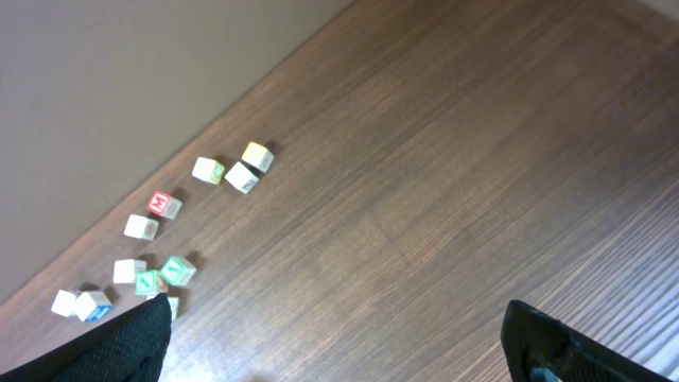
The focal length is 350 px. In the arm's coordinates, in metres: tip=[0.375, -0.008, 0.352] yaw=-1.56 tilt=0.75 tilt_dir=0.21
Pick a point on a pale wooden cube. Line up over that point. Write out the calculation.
Pale wooden cube: at (241, 178)
Spot straight below the gripper: (388, 302)
Error right in the picture ≈ -0.204 m
Error up in the picture ≈ 0.169 m
Picture right, in the arm's axes = (cos(yaw), sin(yaw)) = (cos(-1.56), sin(-1.56)) = (0.011, -1.000)
Picture up, in the arm's axes = (-sin(yaw), cos(yaw)) = (1.000, 0.011)
Move = error right × picture right + error up × picture up = -0.204 × (0.011, -1.000) + 0.169 × (1.000, 0.011) = (0.167, 0.206) m
New position = tip + move = (0.375, -0.008) + (0.167, 0.206) = (0.542, 0.198) m
Distance to move = √(0.167² + 0.206²) = 0.265 m
Lined up already (within 0.02 m)? 0.265 ≥ 0.02, so no
